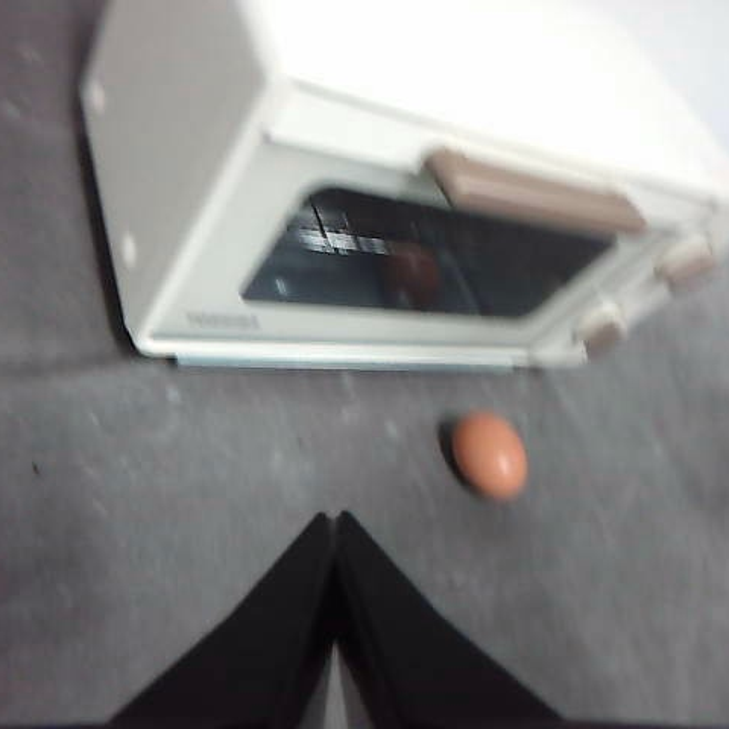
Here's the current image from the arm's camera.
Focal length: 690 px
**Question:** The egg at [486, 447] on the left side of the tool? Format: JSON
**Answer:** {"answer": false}

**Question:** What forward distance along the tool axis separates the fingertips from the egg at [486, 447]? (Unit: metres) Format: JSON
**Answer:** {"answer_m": 0.297}

